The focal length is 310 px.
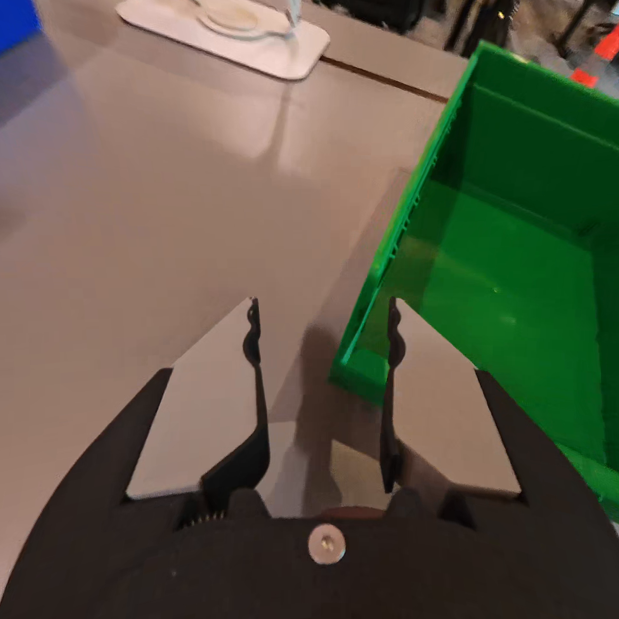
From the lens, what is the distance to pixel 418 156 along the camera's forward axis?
348 mm

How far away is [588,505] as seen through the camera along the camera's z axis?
0.176ft

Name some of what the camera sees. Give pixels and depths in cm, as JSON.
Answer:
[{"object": "green bin", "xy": [537, 279], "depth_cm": 27.1}]

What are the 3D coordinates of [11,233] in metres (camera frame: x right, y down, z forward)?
(-0.193, -0.048, 0.219)

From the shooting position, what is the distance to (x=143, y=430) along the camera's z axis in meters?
0.073

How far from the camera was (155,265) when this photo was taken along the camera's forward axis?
0.223m

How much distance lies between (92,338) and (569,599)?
22.2cm

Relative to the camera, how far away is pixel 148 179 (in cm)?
26.5

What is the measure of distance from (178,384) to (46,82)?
372mm

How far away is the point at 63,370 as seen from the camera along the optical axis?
177mm

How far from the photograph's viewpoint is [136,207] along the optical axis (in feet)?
0.813

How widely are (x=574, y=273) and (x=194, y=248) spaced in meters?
0.338

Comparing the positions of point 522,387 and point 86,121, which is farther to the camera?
point 86,121

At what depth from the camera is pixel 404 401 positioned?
7.8 cm

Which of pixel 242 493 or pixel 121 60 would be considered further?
pixel 121 60

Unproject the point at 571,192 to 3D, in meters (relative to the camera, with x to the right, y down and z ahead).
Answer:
(0.253, -0.110, 0.295)

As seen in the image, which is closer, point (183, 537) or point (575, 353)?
point (183, 537)
